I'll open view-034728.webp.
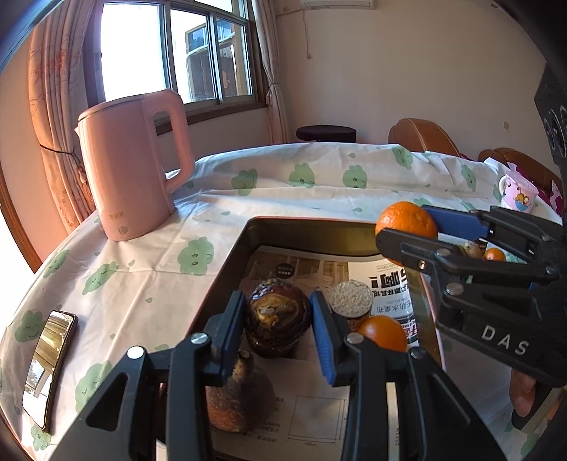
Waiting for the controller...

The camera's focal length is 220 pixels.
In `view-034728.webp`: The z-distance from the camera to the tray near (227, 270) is 0.16 metres.
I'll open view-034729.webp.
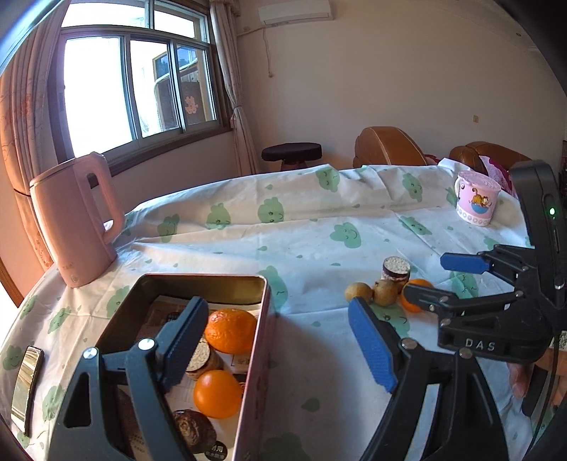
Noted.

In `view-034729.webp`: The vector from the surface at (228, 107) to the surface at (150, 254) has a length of 2.18 metres.
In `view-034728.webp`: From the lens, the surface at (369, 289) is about 0.14 metres away.
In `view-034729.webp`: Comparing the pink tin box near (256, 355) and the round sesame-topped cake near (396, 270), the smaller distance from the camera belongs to the pink tin box.
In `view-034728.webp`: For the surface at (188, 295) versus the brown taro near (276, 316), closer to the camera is the brown taro near (276, 316).
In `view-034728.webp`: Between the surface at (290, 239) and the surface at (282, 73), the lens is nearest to the surface at (290, 239).
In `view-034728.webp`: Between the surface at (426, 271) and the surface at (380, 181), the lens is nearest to the surface at (426, 271).
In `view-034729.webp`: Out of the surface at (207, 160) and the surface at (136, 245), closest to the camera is the surface at (136, 245).
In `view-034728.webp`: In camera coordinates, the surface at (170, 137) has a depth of 1.05 metres.
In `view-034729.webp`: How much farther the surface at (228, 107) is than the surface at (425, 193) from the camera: 1.58 metres.
